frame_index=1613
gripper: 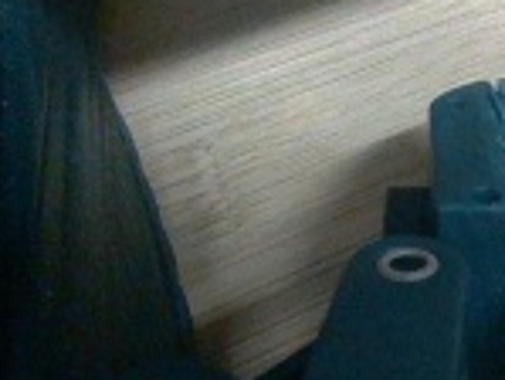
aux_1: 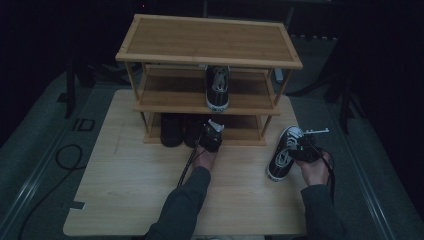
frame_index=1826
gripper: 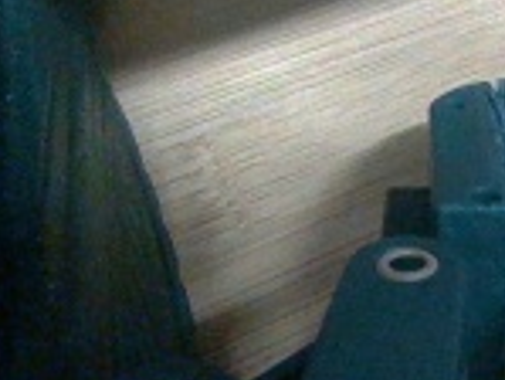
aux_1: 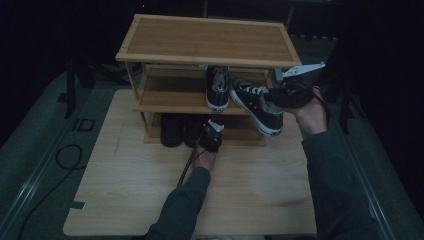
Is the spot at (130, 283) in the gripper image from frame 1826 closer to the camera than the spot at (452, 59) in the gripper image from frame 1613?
Yep

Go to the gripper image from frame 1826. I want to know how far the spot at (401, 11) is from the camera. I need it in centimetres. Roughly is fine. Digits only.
13

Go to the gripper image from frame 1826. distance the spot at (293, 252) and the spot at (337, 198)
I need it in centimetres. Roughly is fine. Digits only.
1

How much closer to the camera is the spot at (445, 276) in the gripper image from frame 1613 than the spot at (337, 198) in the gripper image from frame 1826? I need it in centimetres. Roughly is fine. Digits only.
5

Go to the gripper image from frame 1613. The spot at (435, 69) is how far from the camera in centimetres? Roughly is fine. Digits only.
12

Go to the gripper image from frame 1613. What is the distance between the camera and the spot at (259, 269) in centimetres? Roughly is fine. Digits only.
11

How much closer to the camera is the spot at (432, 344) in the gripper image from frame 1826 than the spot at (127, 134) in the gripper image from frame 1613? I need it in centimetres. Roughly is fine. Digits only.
7

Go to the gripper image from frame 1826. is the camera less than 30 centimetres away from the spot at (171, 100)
Yep

